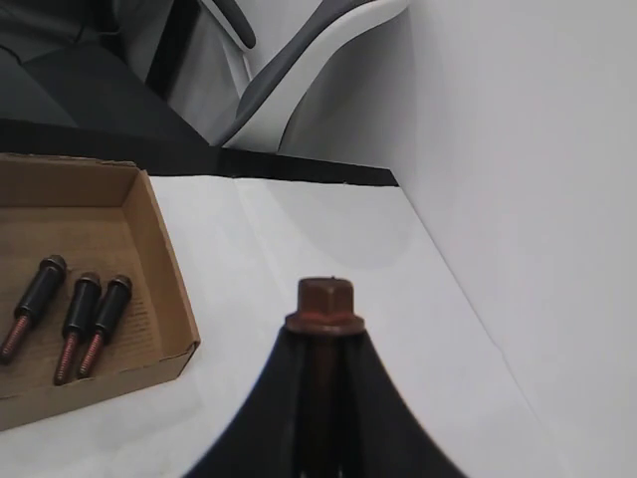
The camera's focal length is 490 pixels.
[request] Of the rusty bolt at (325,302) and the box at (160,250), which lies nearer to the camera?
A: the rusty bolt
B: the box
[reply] A: the rusty bolt
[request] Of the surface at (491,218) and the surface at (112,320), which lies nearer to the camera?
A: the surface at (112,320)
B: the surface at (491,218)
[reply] A: the surface at (112,320)
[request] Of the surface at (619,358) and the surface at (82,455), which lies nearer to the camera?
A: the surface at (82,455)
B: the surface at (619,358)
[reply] A: the surface at (82,455)
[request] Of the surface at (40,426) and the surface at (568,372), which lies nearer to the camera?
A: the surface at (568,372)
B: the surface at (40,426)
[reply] B: the surface at (40,426)
